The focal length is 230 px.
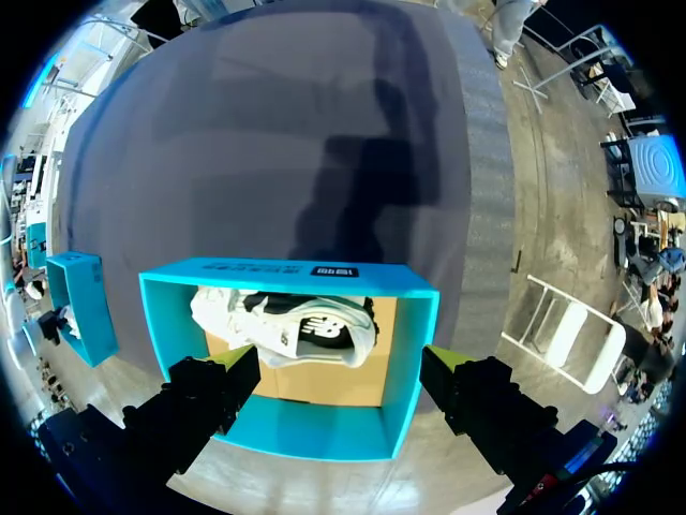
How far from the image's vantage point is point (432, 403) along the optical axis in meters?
0.387

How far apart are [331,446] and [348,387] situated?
12.3 centimetres

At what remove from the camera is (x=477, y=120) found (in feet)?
0.983

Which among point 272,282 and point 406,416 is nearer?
point 272,282

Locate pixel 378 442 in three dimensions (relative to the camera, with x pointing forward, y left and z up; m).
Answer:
(0.296, -0.065, -0.309)

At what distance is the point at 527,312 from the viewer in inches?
44.21

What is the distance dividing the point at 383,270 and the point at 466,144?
27.0 centimetres

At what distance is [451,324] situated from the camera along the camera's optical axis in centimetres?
36.1

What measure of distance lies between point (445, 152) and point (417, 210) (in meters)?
0.115

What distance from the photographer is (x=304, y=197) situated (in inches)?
13.03

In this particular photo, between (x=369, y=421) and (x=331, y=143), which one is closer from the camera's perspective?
(x=331, y=143)

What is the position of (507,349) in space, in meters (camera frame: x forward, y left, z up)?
(1.168, -1.143, -0.594)

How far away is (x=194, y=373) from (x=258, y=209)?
1.012 ft

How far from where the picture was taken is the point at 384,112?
305 millimetres

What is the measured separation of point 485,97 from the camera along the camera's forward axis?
0.287m

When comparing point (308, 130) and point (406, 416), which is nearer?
point (406, 416)

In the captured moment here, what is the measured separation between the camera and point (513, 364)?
1189 millimetres

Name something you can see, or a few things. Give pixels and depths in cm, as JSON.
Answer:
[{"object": "white shoe", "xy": [295, 327], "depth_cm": 25.3}]
